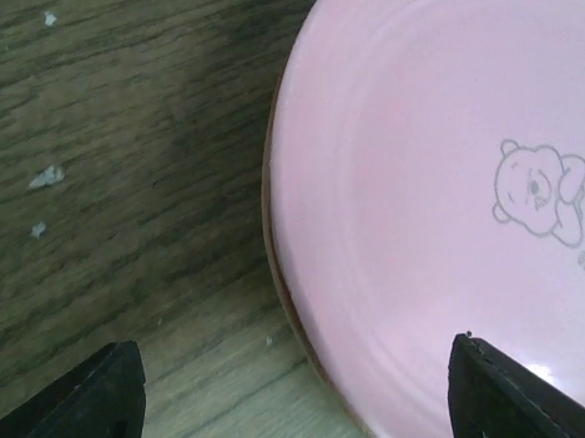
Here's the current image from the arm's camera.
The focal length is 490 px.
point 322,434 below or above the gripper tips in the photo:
Below
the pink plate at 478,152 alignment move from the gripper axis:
Right: 0.062 m, then up: 0.014 m
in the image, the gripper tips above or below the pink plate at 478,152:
Below
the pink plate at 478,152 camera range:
0.165 m
